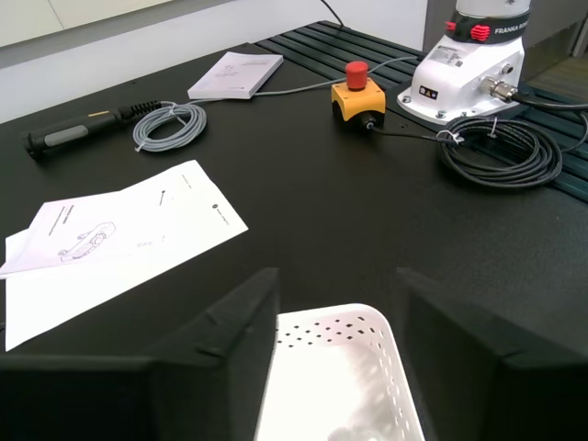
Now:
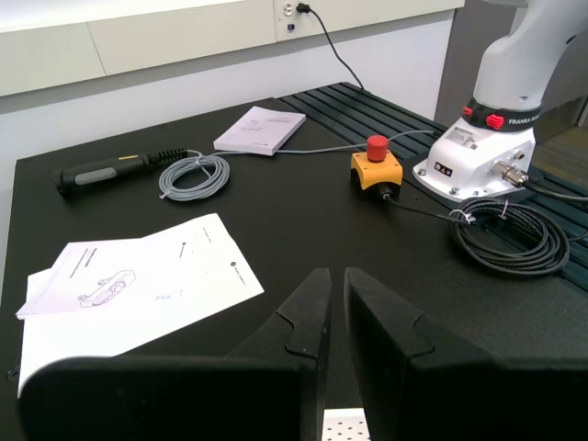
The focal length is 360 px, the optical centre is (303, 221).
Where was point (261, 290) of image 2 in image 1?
[245, 228]
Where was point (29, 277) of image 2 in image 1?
[7, 238]
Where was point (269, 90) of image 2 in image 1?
[244, 36]
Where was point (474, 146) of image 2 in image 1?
[459, 63]
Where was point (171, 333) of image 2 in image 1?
[155, 277]
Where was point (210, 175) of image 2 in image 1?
[186, 123]
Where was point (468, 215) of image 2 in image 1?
[455, 135]
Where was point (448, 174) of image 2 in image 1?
[434, 96]
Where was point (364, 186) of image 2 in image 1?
[346, 118]
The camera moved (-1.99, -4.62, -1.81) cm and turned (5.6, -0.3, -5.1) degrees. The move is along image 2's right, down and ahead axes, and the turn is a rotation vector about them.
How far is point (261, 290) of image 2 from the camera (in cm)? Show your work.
Same point in image 1: (245, 228)
Lens distortion: small
Without the rotation = (245, 228) rotated by (-5.6, 0.3, 5.1) degrees = (245, 258)
Shift in y = 258 - 290 = -32 px
Pixels from centre = 258 - 221 = 37 px
Depth = (focal length × move down - pixels from centre × move ahead) / shift = (360 × (-4.62) - 37 × (-1.81)) / (-32) = (-1663.2 - (-66.97)) / (-32) = -1596.23 / (-32) = 49.9 cm
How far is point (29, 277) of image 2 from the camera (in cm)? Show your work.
Same point in image 1: (7, 238)
Lens distortion: small
Without the rotation = (7, 238) rotated by (-5.6, 0.3, 5.1) degrees = (7, 247)
Shift in y = 247 - 277 = -30 px
Pixels from centre = 247 - 221 = 26 px
Depth = (focal length × move down - pixels from centre × move ahead) / shift = (360 × (-4.62) - 26 × (-1.81)) / (-30) = (-1663.2 - (-47.06)) / (-30) = -1616.14 / (-30) = 53.9 cm
